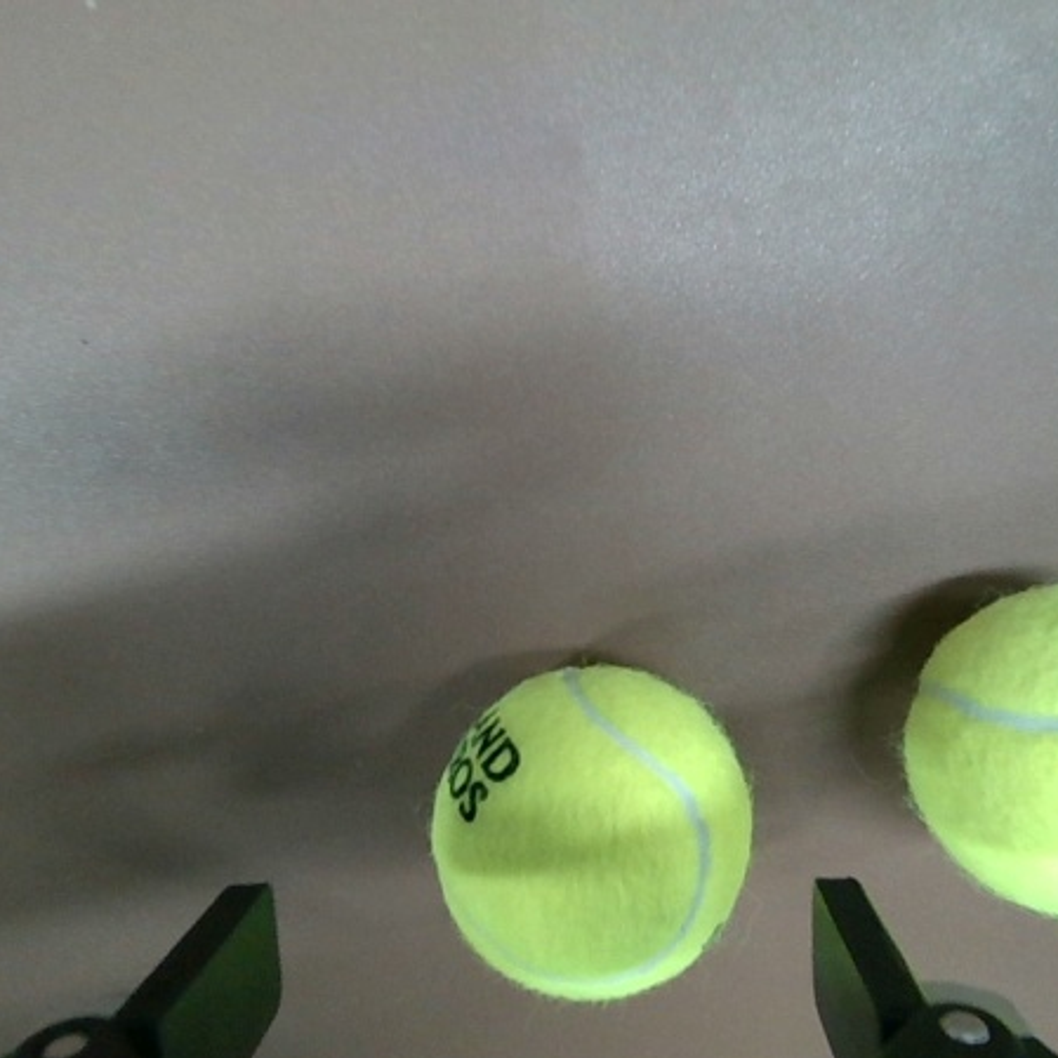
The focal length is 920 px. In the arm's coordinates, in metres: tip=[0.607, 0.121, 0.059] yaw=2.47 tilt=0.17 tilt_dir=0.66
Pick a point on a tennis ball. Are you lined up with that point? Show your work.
Tennis ball: pixel (592, 807)
Going straight down, the gripper lands at: (546, 899)
Error right in the image: about 0.008 m
Error up in the image: about 0.016 m
Image right, in the arm's axes = (cos(yaw), sin(yaw)) = (cos(2.47), sin(2.47)) = (-0.783, 0.622)
Image up, in the arm's axes = (-sin(yaw), cos(yaw)) = (-0.622, -0.783)
Move = error right * image right + error up * image up = 0.008 * (-0.783, 0.622) + 0.016 * (-0.622, -0.783) = (-0.016, -0.008) m
Goal = tip + move = (0.607, 0.121) + (-0.016, -0.008) = (0.591, 0.113) m
Distance to move = sqrt((-0.016)^2 + (-0.008)^2) = 0.018 m
Lined up (within 0.02 m)? 0.018 < 0.02, so yes
